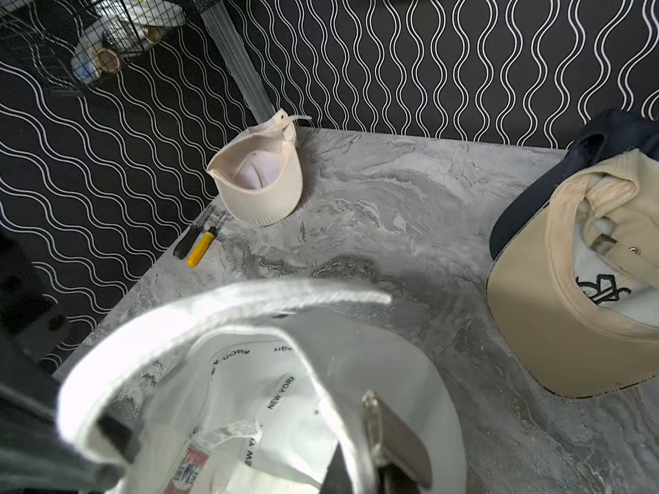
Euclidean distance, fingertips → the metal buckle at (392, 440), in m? 0.020 m
